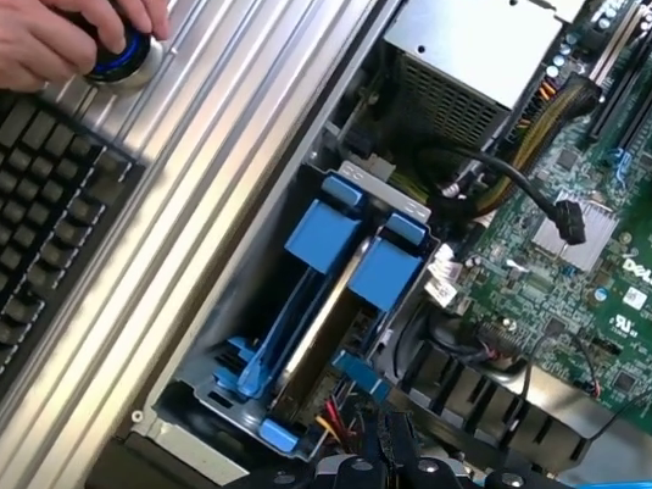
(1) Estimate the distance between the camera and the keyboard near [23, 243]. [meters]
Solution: Depth: 0.356 metres.
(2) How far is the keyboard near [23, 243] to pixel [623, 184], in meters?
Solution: My estimate is 0.423 metres.
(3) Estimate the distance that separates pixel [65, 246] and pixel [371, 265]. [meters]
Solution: Somewhere around 0.261 metres.
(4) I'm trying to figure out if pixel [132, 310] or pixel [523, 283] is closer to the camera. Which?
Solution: Pixel [523, 283] is closer.
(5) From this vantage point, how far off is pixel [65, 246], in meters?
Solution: Around 0.359 metres.
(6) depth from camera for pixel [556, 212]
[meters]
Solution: I'd say 0.252 metres.
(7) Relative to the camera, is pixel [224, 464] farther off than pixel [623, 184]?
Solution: no
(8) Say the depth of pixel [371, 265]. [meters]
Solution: It's roughly 0.207 metres from the lens.
